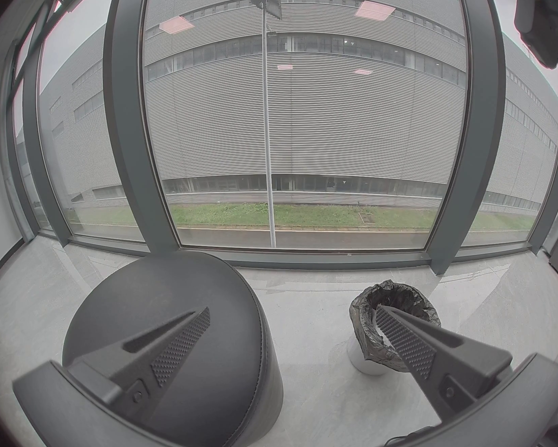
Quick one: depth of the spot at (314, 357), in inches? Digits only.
19

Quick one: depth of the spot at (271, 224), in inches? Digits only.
33

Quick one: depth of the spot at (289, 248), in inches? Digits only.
35

